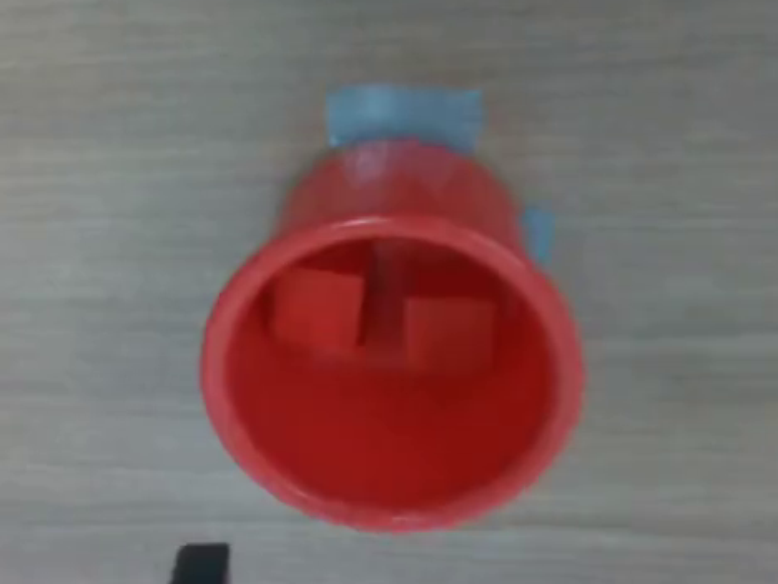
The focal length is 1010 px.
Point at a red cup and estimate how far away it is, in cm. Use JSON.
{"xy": [393, 371], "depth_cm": 32.2}
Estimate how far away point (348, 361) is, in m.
0.323
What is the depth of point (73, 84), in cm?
30.1
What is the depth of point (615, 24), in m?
0.278
